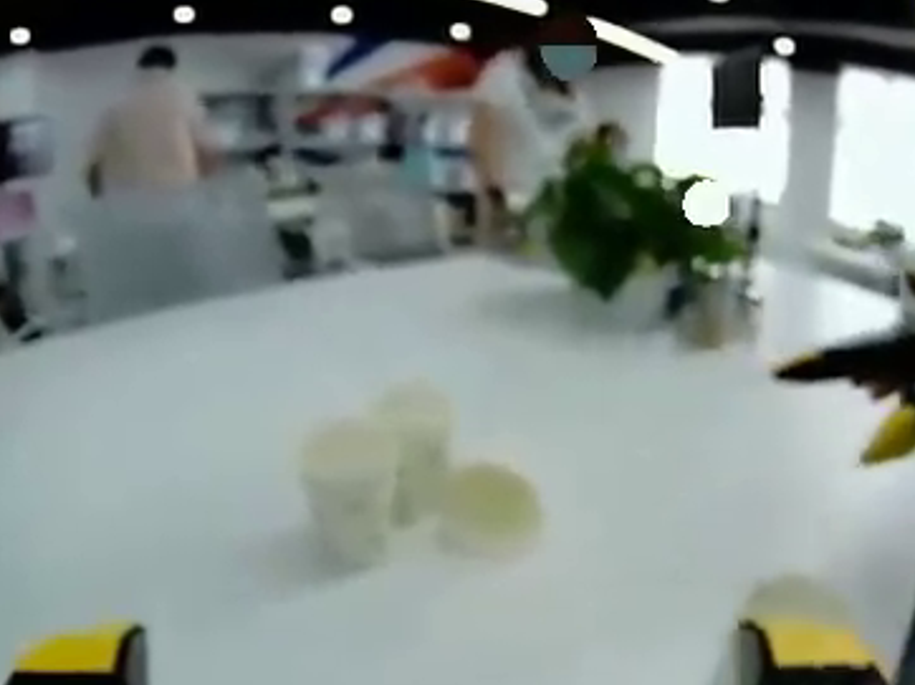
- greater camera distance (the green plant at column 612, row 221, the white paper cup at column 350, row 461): green plant
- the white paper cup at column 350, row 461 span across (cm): 6
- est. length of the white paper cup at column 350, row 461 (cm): 10
